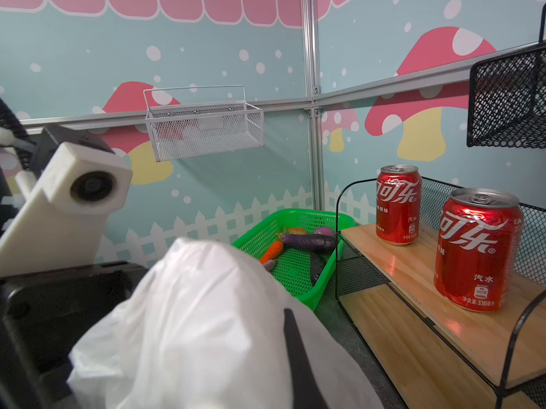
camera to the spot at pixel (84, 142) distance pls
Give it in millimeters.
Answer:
131
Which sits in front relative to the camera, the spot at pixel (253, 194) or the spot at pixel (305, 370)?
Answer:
spot at pixel (305, 370)
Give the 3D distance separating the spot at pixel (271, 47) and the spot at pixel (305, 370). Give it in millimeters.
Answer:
772
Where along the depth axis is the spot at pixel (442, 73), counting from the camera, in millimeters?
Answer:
381
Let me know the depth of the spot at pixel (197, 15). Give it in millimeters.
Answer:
577
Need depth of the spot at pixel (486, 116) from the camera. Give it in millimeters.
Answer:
248
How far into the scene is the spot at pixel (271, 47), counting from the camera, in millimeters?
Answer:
668
